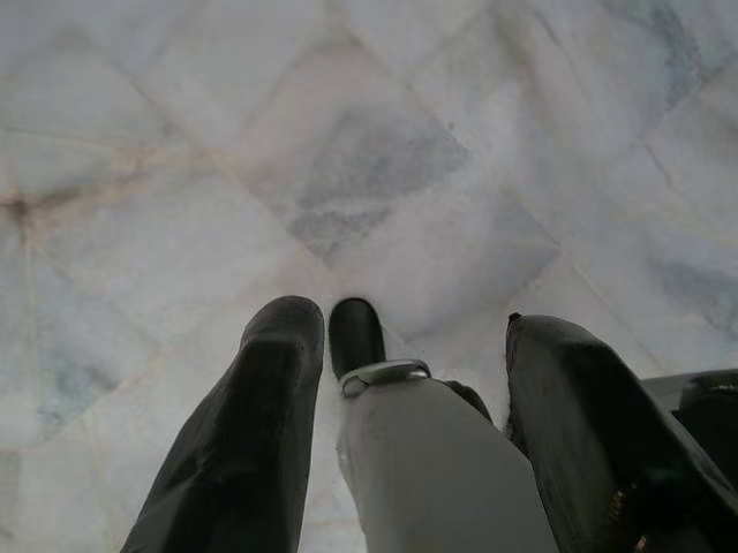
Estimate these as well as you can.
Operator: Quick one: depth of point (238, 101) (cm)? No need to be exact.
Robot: 63cm.
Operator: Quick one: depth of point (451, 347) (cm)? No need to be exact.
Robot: 65cm.
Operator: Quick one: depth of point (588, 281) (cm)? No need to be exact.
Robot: 67cm.
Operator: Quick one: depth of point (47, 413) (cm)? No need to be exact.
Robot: 61cm.
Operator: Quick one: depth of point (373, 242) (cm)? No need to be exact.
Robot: 64cm.
